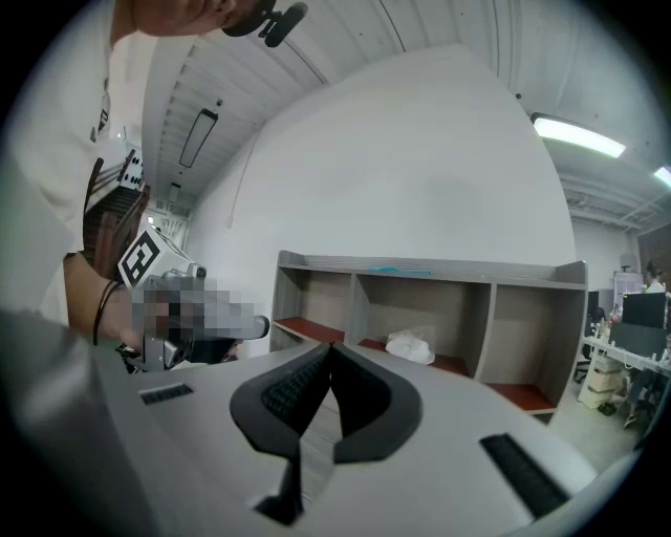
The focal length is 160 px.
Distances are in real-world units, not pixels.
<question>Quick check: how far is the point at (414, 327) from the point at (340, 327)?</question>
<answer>25.0 cm</answer>
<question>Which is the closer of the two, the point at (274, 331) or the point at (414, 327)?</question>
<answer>The point at (414, 327)</answer>
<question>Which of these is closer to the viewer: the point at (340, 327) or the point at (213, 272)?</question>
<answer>The point at (340, 327)</answer>
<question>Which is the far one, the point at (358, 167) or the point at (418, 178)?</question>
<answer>The point at (358, 167)</answer>
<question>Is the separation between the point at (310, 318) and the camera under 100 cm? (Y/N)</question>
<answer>Y</answer>
